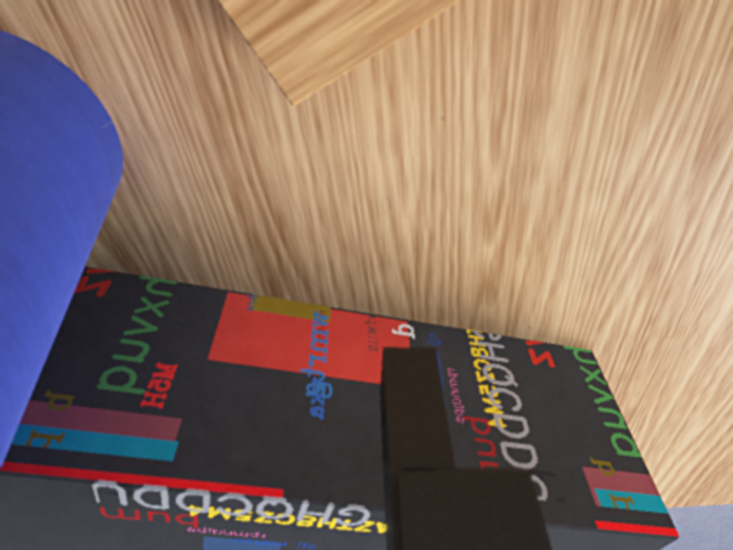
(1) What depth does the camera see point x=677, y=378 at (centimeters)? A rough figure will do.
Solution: 23 cm.
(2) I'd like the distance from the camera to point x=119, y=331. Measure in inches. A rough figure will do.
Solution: Estimated at 6 in.
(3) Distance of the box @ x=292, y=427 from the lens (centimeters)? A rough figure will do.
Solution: The depth is 15 cm.
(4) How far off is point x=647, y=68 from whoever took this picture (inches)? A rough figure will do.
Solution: It's roughly 5 in from the lens.
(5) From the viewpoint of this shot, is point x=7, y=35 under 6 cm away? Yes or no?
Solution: no
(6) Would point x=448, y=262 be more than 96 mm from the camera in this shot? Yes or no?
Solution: yes
